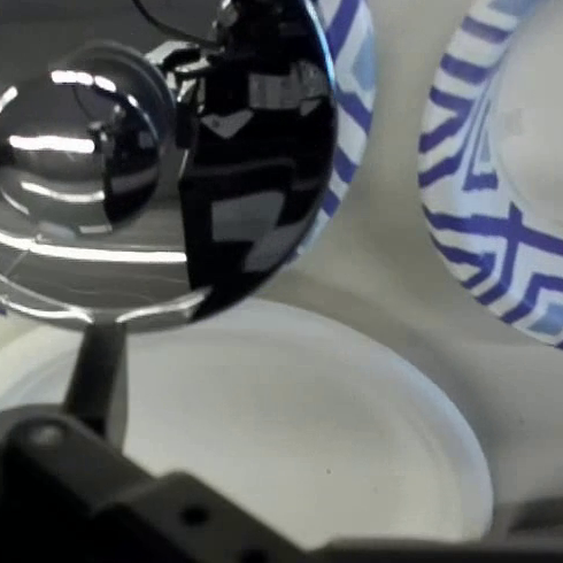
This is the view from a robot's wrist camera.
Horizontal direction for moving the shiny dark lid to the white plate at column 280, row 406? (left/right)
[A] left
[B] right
B
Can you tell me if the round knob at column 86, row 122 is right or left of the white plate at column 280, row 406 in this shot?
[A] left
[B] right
A
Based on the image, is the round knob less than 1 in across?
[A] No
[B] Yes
A
